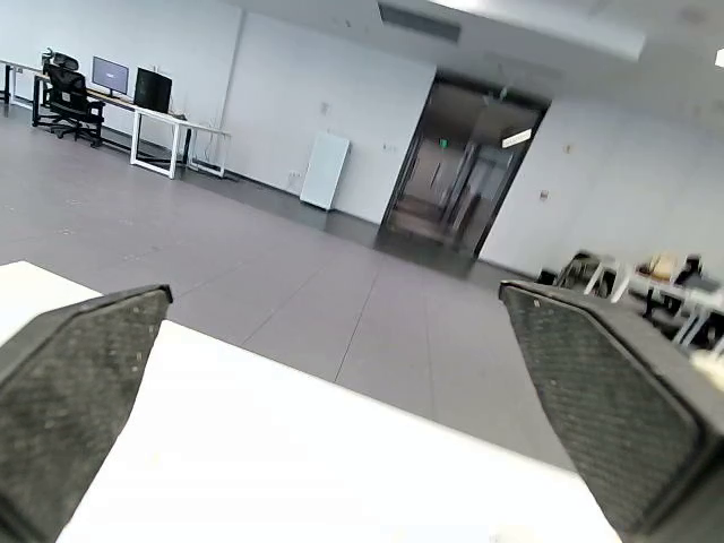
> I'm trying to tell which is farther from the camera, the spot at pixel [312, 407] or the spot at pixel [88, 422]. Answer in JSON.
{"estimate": "spot at pixel [312, 407]"}
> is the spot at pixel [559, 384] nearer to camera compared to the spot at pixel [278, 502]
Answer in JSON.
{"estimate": true}
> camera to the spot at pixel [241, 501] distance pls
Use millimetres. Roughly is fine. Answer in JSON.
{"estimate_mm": 278}
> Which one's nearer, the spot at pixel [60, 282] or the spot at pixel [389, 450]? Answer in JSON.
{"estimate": "spot at pixel [389, 450]"}
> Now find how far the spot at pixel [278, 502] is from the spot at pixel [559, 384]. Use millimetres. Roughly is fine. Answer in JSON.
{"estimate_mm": 287}
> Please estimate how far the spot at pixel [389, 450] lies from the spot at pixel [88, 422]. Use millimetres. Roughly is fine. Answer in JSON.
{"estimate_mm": 347}
